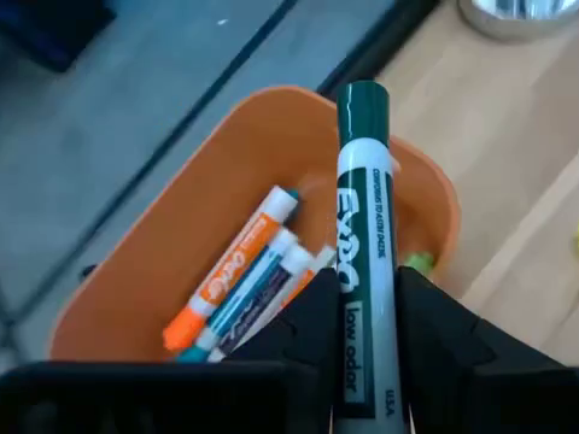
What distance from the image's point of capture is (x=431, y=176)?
162 millimetres

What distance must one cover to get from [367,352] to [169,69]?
2011mm

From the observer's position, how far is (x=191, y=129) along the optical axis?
1.634 metres

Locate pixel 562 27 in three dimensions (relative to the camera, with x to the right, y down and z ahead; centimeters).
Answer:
(17.8, -12.5, 23.7)

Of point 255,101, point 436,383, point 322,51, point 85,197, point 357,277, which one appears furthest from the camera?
point 85,197

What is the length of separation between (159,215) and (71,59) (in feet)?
8.269

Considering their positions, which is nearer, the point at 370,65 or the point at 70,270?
the point at 370,65

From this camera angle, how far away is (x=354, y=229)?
91 millimetres

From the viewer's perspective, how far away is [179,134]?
165.5 cm

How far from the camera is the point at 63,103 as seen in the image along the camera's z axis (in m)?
2.154

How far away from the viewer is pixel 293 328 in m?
0.070

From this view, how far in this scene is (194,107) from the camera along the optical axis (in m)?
1.679

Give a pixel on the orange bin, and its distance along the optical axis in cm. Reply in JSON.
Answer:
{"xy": [170, 289], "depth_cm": 25.2}

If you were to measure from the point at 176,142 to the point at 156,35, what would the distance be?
30.21 inches

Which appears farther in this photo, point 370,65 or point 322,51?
point 322,51

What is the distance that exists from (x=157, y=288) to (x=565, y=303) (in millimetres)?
228

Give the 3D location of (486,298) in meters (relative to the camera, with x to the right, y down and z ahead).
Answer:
(0.107, 0.044, 0.201)

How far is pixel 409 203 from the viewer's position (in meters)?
0.213

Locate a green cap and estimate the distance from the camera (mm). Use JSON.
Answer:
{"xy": [363, 113], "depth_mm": 103}
